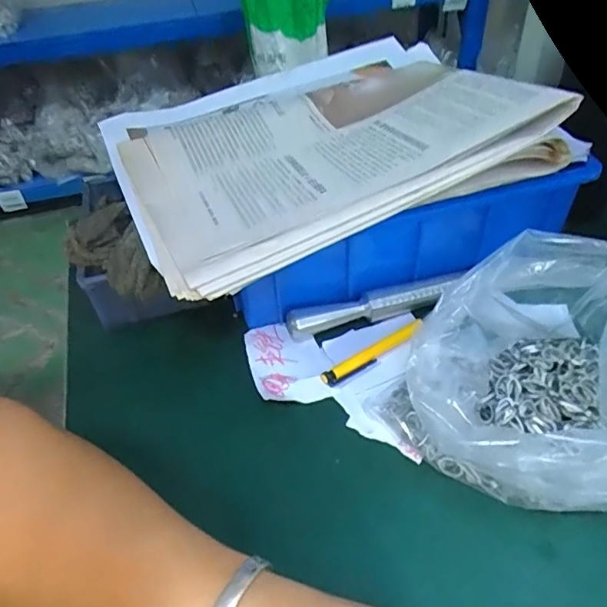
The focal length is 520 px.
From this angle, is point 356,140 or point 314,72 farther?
point 314,72

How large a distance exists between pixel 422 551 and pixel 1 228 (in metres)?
2.349

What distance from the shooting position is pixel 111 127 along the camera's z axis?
1.449ft

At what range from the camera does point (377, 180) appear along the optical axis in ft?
1.065

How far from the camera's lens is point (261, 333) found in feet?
1.267

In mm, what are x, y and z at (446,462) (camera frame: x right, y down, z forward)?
(83, 92, 302)

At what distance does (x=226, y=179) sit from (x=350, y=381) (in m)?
0.165

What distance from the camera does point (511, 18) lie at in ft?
5.148

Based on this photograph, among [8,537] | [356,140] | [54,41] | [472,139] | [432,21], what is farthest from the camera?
[54,41]

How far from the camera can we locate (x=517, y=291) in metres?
0.335

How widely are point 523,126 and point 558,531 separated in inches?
9.43

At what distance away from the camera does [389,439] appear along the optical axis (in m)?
0.324

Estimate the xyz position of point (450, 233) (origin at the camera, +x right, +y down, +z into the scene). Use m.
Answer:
(0.107, -0.051, 0.378)

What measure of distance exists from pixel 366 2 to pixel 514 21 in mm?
476

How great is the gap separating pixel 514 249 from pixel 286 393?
0.556 feet

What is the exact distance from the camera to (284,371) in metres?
0.364

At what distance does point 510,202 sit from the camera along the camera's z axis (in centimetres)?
37.4

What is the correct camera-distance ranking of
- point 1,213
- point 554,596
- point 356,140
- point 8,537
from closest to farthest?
point 8,537, point 554,596, point 356,140, point 1,213

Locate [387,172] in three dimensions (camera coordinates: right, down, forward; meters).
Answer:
(0.053, -0.083, 0.331)

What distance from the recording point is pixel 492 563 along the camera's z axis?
10.69 inches

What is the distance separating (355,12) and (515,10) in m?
0.510

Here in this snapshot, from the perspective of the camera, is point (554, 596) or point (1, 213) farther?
point (1, 213)

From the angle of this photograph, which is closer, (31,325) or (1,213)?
(31,325)
